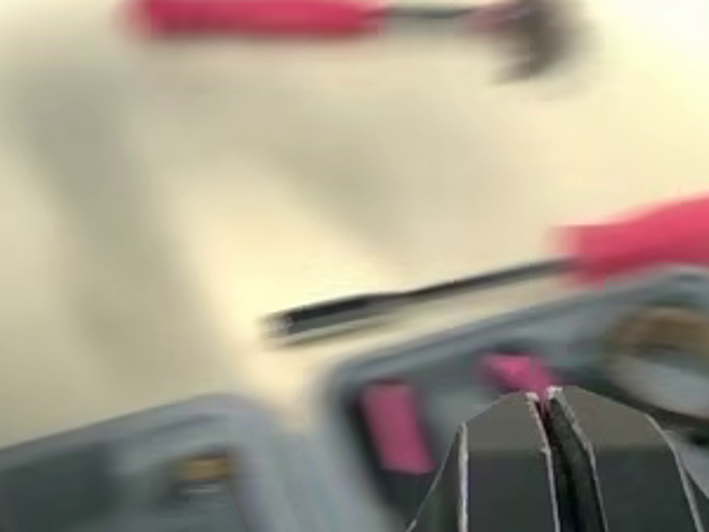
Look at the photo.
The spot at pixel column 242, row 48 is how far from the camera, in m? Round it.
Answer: approx. 0.40 m
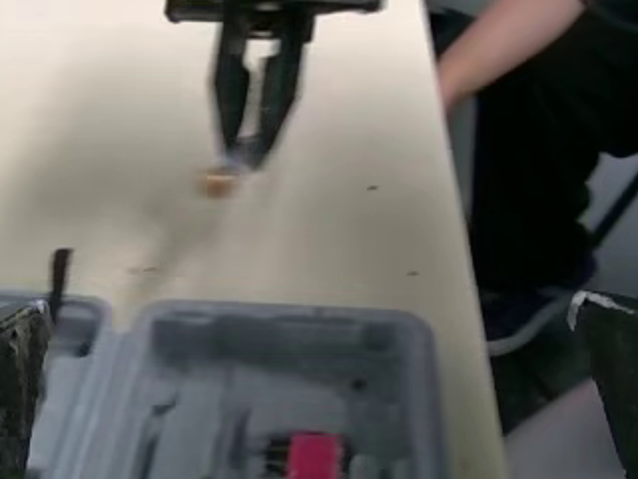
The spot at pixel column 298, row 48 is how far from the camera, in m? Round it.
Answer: approx. 0.35 m
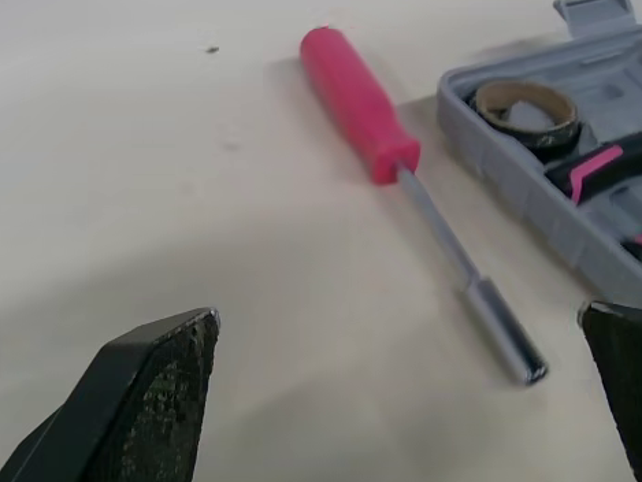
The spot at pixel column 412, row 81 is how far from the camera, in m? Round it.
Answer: approx. 0.24 m
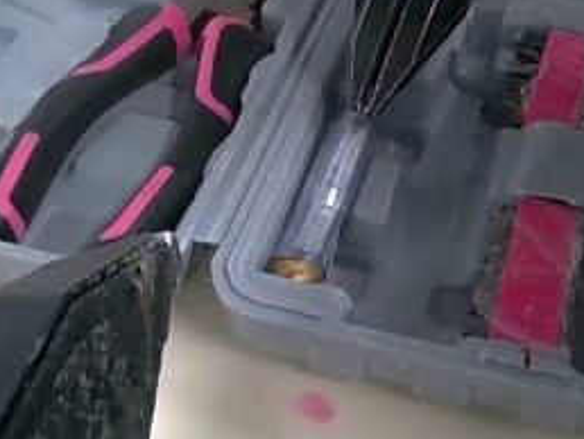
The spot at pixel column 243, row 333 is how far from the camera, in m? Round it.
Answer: approx. 0.21 m
